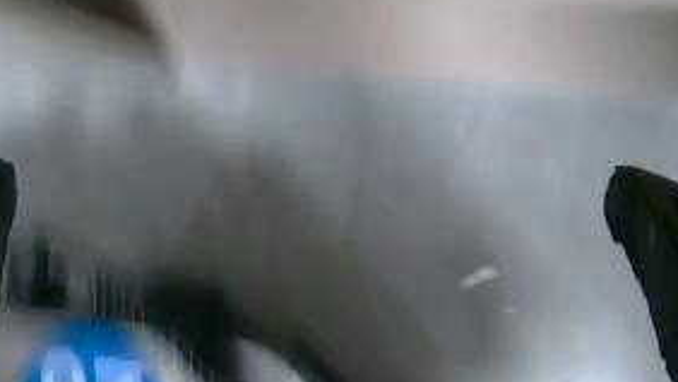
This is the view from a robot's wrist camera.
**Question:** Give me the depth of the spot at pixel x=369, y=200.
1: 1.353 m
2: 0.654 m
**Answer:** 2

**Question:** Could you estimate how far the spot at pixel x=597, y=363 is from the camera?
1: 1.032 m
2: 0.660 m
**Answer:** 2

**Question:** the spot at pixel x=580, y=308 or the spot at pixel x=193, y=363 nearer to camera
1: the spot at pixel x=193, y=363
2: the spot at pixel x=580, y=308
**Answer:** 1

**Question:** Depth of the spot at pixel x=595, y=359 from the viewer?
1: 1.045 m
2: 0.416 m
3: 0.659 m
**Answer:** 3

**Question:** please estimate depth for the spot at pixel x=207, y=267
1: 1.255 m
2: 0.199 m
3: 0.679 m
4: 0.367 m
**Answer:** 3

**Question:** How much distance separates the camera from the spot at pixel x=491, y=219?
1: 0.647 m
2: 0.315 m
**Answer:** 1

